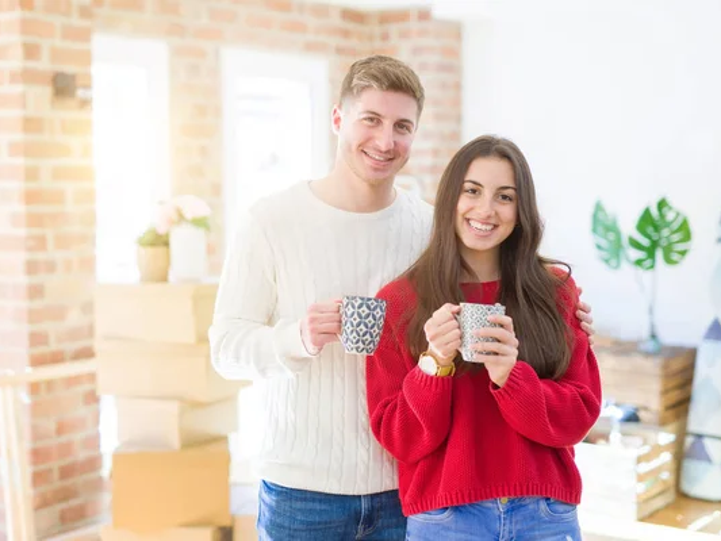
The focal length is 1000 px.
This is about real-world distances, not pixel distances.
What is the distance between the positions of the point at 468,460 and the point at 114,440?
9.43ft

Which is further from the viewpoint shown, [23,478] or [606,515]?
[606,515]

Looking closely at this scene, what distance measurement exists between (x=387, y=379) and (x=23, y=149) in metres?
2.27

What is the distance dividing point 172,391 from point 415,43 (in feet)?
9.16

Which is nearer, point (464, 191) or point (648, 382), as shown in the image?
point (464, 191)

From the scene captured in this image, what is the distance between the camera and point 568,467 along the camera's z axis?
1.61m

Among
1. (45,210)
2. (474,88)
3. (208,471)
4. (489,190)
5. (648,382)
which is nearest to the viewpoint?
(489,190)

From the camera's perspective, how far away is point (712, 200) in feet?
14.7

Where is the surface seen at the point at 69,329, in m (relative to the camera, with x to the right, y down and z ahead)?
(-1.06, 0.21, 3.63)

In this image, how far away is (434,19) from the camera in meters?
5.00

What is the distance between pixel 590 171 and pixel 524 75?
61cm

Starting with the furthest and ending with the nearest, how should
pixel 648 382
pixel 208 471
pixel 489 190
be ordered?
pixel 648 382 → pixel 208 471 → pixel 489 190

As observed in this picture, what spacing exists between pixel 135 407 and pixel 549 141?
2809 mm

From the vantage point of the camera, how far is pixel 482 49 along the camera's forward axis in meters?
5.12

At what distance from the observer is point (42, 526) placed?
3.57 metres

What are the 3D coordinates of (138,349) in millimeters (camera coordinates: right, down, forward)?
(-619, 221, 2786)

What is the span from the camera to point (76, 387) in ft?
12.0

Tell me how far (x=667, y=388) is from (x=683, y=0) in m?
1.73

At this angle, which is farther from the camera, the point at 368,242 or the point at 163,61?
the point at 163,61

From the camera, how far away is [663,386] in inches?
163

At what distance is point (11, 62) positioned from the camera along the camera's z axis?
3.43m

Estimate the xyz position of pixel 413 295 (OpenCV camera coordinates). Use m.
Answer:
(0.09, 0.04, 1.64)

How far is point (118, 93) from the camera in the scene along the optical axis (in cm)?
419
